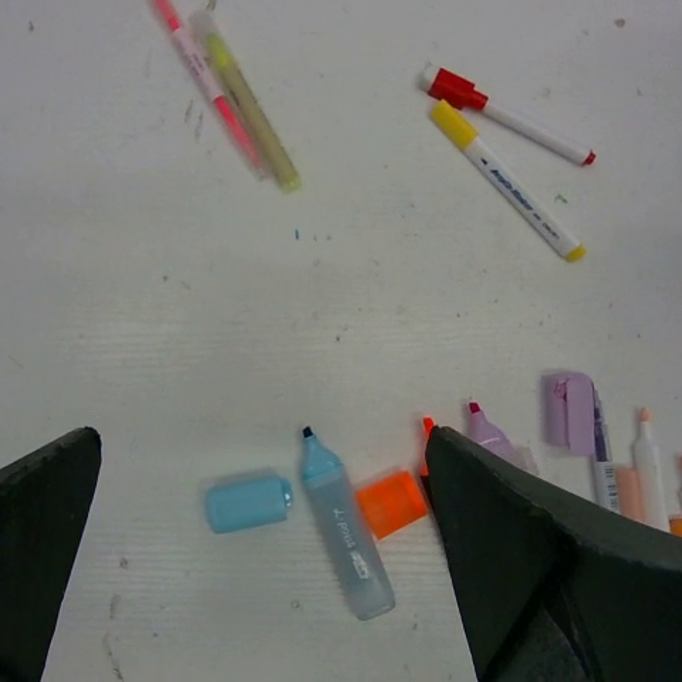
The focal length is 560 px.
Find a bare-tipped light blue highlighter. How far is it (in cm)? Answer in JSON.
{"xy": [343, 524], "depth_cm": 28.4}
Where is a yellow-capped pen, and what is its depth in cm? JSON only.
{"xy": [509, 185], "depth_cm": 31.9}
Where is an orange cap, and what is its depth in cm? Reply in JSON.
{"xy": [390, 503], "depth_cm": 28.8}
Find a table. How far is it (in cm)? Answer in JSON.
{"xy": [51, 283], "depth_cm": 30.3}
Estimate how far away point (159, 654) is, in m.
0.284
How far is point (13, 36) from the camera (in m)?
0.319
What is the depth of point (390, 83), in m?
0.330
